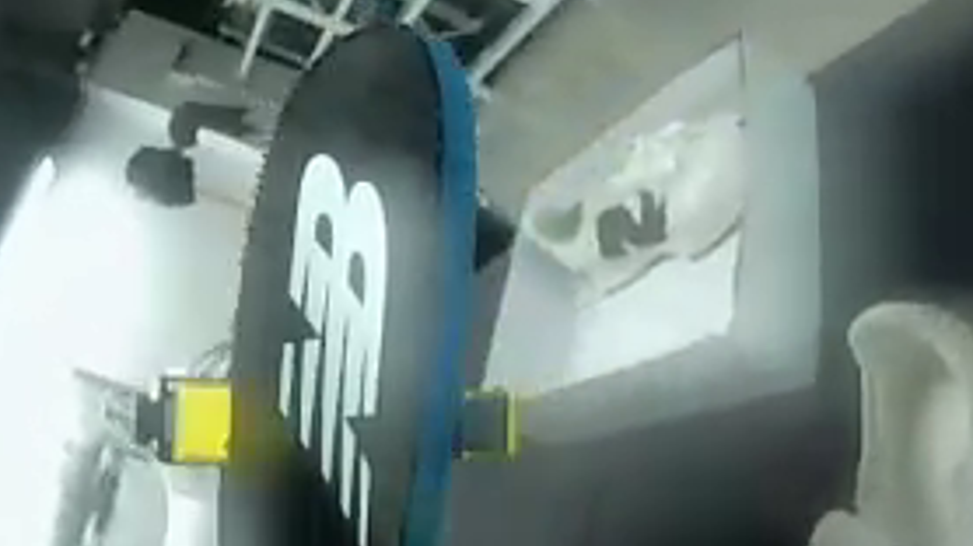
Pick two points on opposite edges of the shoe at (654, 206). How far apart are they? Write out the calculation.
Real size ≈ 11.2 cm
Opposite edges: (623, 161), (689, 256)
Size in pixels = √((689 - 623)² + (256 - 161)²) = 116 px
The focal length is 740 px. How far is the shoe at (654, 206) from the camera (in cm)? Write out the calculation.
Depth = focal length · real size / size in pixels = 740 · 11.2 / 116 = 71.4 cm
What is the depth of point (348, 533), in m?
0.134
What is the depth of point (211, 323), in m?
4.617
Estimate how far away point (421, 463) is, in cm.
11.3
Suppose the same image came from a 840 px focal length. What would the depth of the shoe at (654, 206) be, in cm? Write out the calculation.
Depth = focal length · real size / size in pixels = 840 · 11.2 / 116 = 81.1 cm
